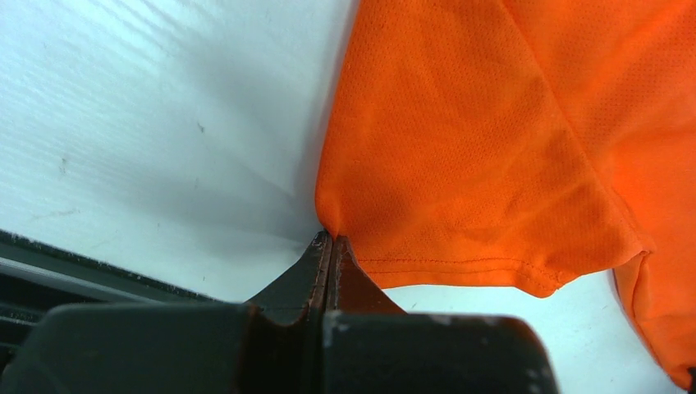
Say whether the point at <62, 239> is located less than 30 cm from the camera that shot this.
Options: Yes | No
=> Yes
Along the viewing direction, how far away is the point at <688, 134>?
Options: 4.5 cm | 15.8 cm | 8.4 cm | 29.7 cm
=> 15.8 cm
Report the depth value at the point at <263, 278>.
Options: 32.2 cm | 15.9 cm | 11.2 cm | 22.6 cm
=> 15.9 cm
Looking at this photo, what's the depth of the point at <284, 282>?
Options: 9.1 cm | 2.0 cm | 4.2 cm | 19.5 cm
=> 9.1 cm
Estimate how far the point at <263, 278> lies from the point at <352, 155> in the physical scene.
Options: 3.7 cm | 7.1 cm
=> 7.1 cm
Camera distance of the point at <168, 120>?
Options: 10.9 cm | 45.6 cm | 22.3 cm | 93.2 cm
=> 10.9 cm
